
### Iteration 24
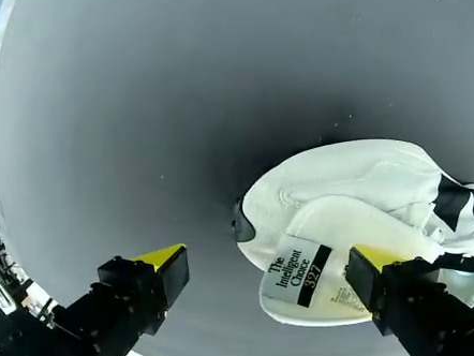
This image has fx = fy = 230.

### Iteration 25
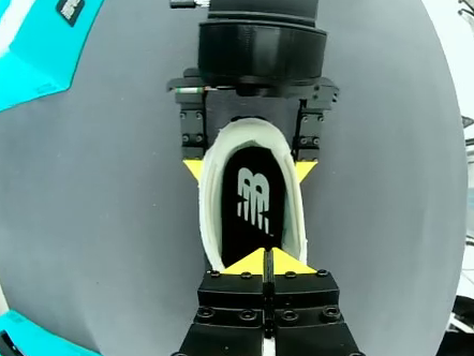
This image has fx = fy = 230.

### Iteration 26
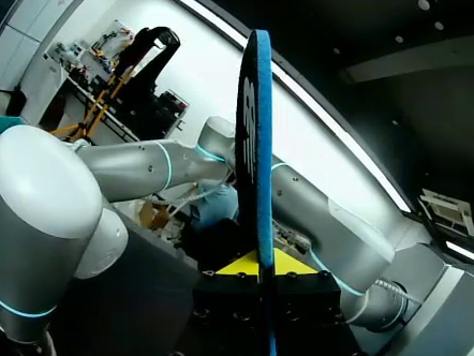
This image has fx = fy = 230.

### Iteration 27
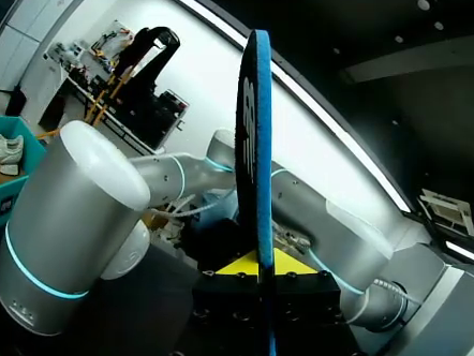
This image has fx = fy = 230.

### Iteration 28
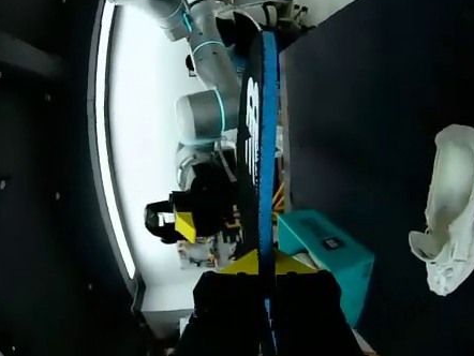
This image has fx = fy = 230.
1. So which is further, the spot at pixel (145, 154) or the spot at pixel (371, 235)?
The spot at pixel (145, 154).
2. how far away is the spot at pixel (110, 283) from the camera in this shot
~115.9 in.
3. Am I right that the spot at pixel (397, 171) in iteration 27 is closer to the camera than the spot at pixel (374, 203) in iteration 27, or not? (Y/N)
Y.
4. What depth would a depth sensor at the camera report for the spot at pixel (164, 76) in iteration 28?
~110.2 in.
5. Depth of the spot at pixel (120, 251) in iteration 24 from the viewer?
~8.5 in.
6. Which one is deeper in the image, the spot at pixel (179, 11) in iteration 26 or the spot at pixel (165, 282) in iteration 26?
The spot at pixel (179, 11) in iteration 26.
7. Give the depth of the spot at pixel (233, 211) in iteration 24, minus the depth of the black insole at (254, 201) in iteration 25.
-1.2 in.
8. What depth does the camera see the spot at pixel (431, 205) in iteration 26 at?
~105.4 in.
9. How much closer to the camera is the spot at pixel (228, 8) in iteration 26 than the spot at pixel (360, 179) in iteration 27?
48.8 in.
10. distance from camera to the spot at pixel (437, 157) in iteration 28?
~8.7 in.
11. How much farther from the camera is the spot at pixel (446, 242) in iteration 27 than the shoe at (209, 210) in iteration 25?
105.4 in.
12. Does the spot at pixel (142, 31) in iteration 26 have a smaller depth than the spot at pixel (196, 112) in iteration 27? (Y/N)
Y.
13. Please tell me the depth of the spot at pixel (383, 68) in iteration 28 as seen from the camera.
~14.6 in.
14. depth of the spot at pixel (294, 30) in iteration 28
~83.2 in.
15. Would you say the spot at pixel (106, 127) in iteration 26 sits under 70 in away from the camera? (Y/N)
N.
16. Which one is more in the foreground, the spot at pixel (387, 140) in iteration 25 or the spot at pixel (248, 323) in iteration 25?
The spot at pixel (248, 323) in iteration 25.
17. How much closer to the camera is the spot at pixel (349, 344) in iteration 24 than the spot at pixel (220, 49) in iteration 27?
103.4 in.
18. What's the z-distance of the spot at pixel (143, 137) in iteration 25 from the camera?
~9.9 in.
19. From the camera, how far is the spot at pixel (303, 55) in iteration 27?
~104.3 in.
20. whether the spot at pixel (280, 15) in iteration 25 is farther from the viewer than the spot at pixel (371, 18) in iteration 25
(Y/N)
N.
